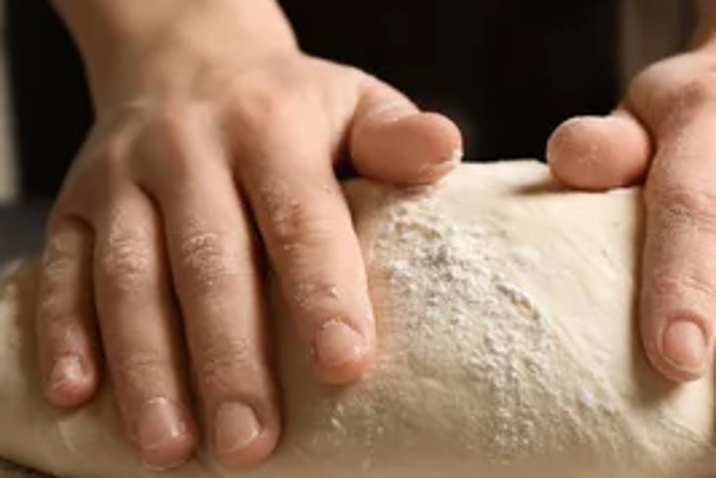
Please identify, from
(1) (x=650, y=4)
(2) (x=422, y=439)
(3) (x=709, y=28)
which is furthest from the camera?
(1) (x=650, y=4)

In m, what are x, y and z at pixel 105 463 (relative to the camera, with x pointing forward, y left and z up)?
(0.84, 0.12, -0.11)

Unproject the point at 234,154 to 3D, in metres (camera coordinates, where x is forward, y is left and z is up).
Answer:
(0.90, 0.06, 0.04)

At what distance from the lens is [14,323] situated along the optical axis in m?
0.91

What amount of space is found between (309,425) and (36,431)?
140 millimetres

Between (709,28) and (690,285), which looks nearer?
(690,285)

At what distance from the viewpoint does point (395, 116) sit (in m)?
0.90

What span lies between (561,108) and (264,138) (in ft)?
1.98

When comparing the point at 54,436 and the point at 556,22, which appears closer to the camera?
the point at 54,436

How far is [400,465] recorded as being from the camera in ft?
2.65

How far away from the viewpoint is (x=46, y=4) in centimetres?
141

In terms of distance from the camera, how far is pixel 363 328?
82 cm

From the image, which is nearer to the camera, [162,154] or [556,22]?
[162,154]

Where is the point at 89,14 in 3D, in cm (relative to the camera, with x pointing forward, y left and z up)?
(103, 16, 13)

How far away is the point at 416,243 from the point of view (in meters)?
0.87

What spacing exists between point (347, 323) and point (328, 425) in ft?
0.16

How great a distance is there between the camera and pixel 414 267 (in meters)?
0.86

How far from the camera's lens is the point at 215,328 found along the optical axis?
0.83 meters

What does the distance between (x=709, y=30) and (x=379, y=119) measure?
24cm

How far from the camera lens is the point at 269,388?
83cm

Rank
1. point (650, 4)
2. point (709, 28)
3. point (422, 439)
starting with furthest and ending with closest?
point (650, 4), point (709, 28), point (422, 439)

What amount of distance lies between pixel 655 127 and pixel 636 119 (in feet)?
0.08

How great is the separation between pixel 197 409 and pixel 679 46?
2.08 ft
